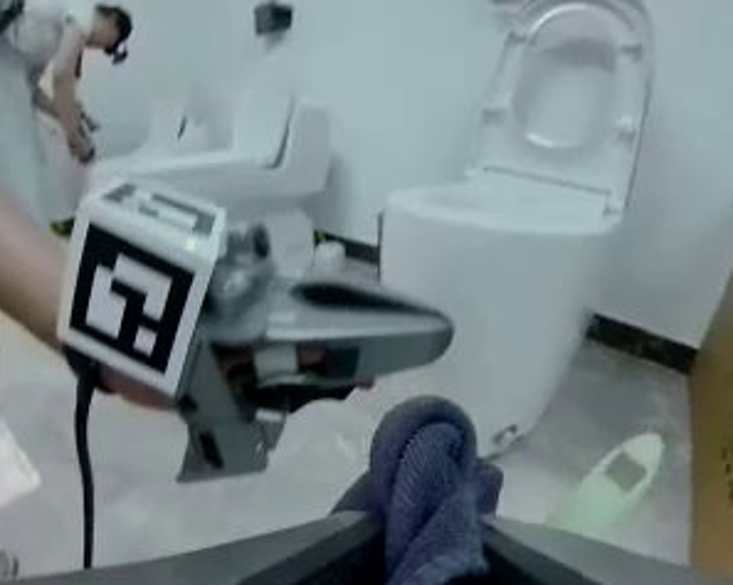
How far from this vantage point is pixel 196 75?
6.695ft

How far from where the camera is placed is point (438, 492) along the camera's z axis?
9.0cm

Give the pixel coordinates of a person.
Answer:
[43,67]

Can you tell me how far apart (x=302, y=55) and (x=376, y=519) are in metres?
1.83

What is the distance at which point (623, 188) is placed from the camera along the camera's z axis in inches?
25.60

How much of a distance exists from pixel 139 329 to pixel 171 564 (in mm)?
103

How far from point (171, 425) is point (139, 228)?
0.67 metres

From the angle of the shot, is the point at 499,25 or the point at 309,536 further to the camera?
the point at 499,25

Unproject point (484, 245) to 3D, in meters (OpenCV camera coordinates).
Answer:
(0.135, -0.056, 0.414)

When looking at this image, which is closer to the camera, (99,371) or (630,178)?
(99,371)

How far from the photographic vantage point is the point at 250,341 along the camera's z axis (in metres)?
0.16

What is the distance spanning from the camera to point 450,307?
0.47m

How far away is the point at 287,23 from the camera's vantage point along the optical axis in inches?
60.51

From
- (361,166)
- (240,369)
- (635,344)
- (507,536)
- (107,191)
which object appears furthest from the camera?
(361,166)

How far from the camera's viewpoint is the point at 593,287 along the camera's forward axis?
52.6 cm

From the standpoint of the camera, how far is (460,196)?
0.70 m

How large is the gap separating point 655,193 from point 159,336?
3.726ft

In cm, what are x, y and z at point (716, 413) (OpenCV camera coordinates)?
(68.3, 22.8, 51.8)
